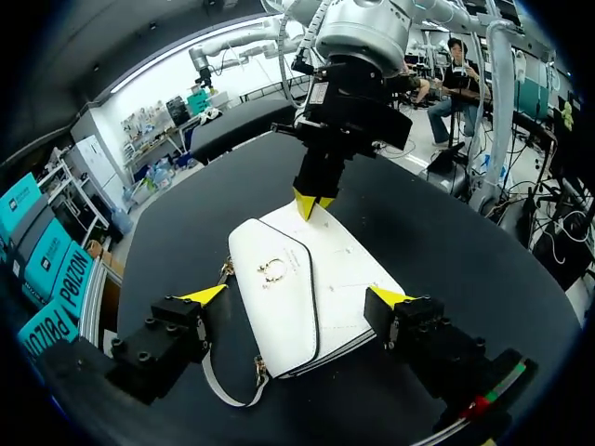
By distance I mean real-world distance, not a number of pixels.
A straight line from the point at (259, 205) to the point at (205, 191) would be 22.7 cm long.
A straight line from the point at (294, 334) to the point at (264, 286) would be 6.0 cm long.
A straight line from the point at (361, 247) to the point at (221, 91) would be 466.3 cm long.
Along the camera's viewing axis, the point at (221, 91) is 341.5 cm out.
